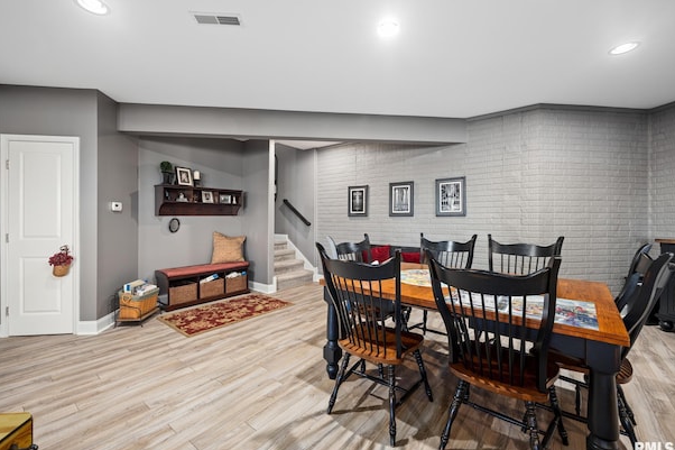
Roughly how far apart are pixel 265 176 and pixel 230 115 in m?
1.33

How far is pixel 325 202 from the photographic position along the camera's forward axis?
5.85 metres

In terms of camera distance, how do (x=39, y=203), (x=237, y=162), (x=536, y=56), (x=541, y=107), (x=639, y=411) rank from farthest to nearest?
(x=237, y=162) > (x=541, y=107) > (x=39, y=203) > (x=536, y=56) > (x=639, y=411)

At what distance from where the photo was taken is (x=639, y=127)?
392cm

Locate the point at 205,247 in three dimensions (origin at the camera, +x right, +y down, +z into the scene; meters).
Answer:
(-2.13, 0.36, 4.83)

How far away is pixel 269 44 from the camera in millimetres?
2324

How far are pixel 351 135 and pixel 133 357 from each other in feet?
11.1

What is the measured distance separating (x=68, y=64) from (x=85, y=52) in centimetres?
36

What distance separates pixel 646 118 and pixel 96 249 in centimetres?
675

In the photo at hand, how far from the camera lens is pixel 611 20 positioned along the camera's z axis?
2.09 metres

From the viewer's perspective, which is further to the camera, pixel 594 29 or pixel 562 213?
pixel 562 213

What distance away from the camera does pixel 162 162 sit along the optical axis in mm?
4152

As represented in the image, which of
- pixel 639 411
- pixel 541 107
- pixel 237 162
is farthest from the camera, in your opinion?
pixel 237 162

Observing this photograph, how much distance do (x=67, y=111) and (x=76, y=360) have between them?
2.51 m

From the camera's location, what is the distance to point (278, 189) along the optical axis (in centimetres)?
646

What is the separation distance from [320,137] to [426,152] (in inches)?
68.6

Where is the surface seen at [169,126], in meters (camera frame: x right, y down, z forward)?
(-2.06, -1.21, 3.64)

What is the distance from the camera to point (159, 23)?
204 cm

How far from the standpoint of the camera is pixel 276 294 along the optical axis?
4.82 metres

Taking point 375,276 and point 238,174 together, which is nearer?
point 375,276

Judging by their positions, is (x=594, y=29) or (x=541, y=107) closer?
(x=594, y=29)

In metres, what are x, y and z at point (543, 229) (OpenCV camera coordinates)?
(2.52, 0.05, 3.80)

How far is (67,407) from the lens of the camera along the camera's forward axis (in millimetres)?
1986
